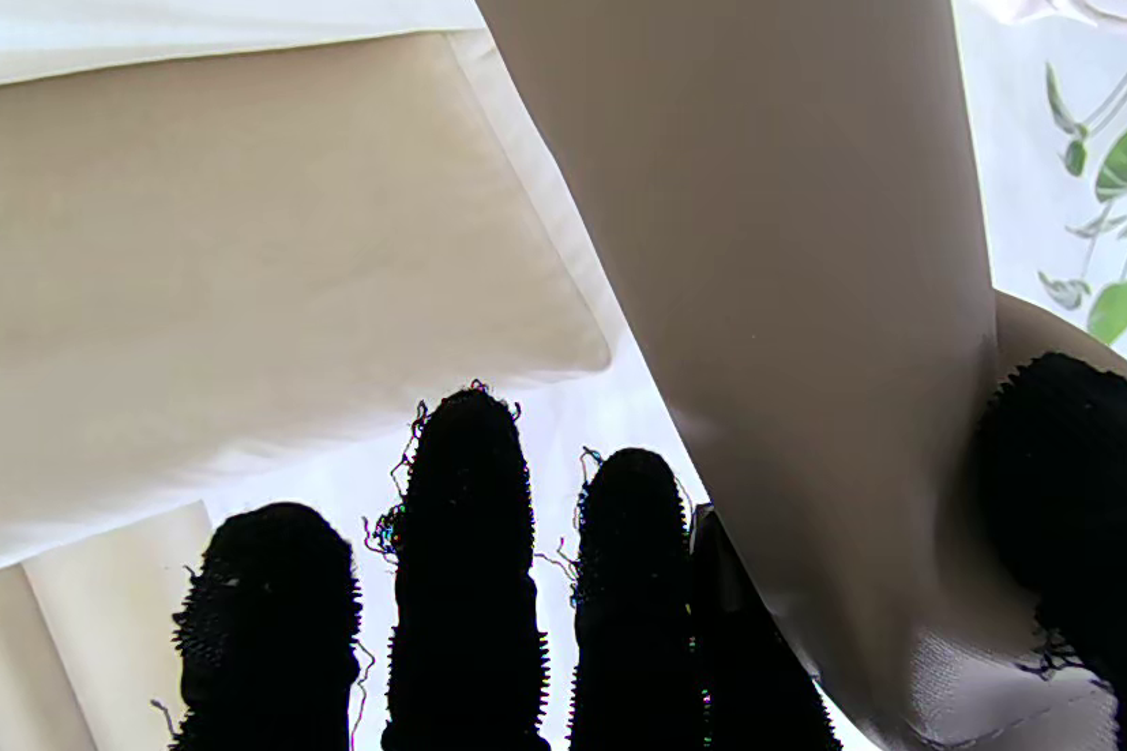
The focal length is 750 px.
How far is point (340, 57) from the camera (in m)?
0.411
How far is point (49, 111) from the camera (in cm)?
35.5
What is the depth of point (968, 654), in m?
0.091
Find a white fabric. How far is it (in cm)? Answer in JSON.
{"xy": [161, 270], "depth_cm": 37.9}
